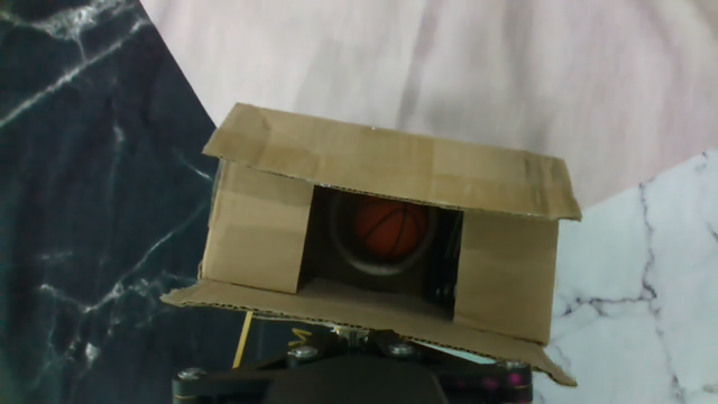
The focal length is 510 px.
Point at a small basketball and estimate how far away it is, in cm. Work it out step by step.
Position in the image: (389, 220)
Endpoints: (355, 224), (424, 235)
Apparent size = √((424 - 355)² + (235 - 224)²) = 70 px
Real size ≈ 5.4 cm
Depth = focal length × real size / apparent size = 510 × 5.4 / 70 = 39.3 cm
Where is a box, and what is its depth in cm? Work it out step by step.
Position in the image: (293, 155)
Endpoints: (214, 200), (554, 270)
Apparent size = √((554 - 214)² + (270 - 200)²) = 347 px
Real size ≈ 21.2 cm
Depth = focal length × real size / apparent size = 510 × 21.2 / 347 = 31.2 cm
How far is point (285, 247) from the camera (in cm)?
30.6
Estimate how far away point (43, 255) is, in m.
0.447
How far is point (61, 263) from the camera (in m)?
0.447
